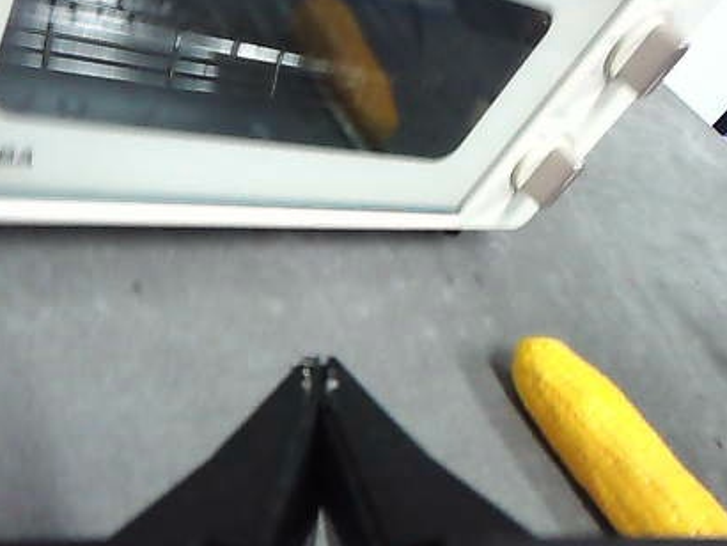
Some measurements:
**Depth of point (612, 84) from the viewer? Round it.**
I'd say 0.40 meters.

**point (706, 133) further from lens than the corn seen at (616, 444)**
yes

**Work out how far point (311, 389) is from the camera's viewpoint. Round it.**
0.12 meters or so.

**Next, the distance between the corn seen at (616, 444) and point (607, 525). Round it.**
Estimated: 0.04 meters.

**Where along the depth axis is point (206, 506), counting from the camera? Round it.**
0.09 meters or so.

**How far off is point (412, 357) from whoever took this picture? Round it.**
It's about 0.40 meters away.

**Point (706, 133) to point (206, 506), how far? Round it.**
Approximately 1.02 meters.

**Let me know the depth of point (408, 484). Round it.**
Roughly 0.09 meters.

